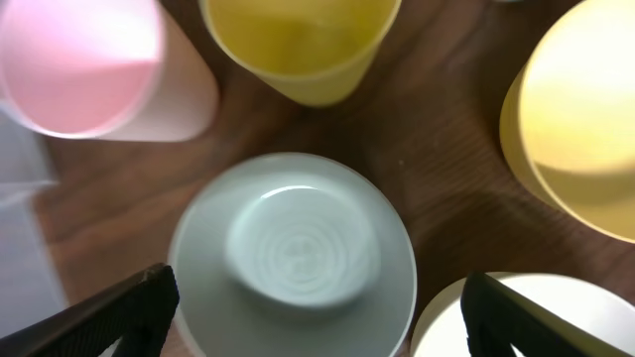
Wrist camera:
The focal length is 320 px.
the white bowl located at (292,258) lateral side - left
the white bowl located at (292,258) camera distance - 8 inches
